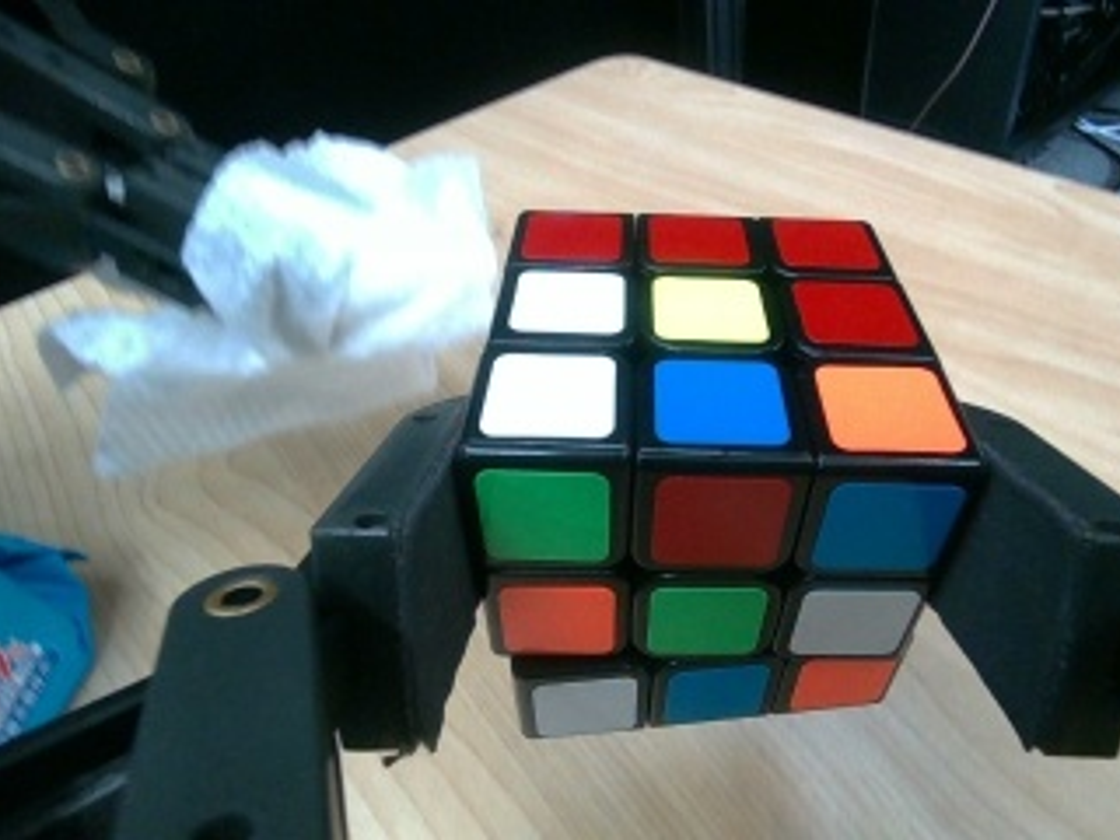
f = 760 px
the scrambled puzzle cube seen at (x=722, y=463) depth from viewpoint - 7.2 cm
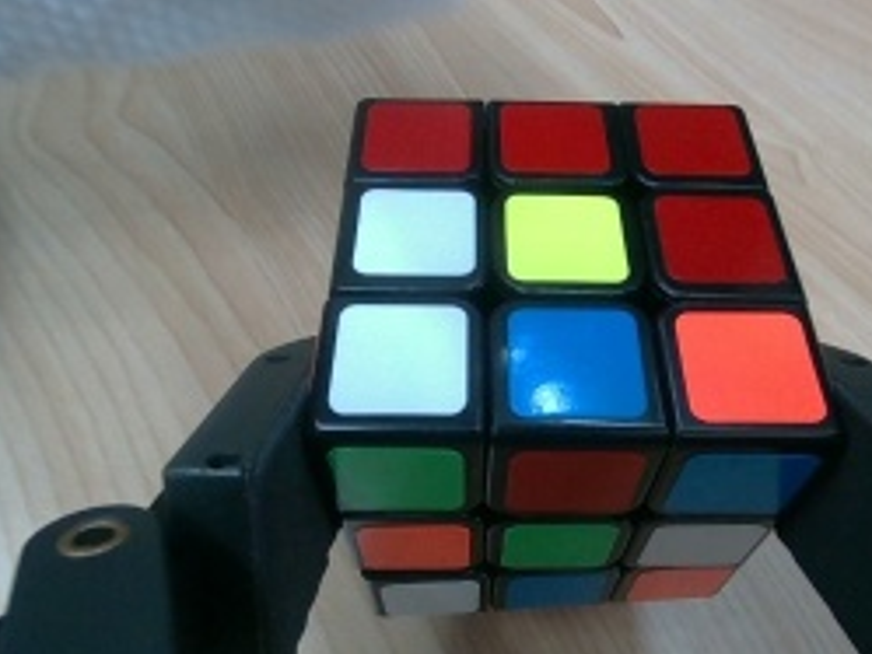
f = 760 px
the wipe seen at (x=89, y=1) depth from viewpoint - 12.4 cm
